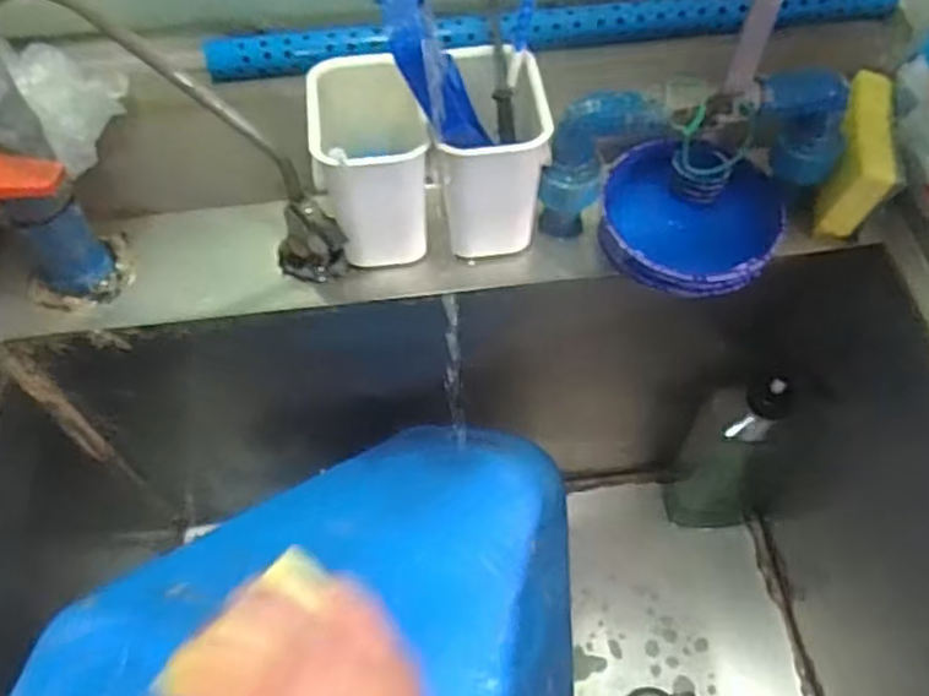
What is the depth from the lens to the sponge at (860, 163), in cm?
55.0
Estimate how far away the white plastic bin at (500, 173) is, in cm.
52.8
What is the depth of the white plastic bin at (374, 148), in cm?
52.5
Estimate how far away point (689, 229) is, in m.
0.534
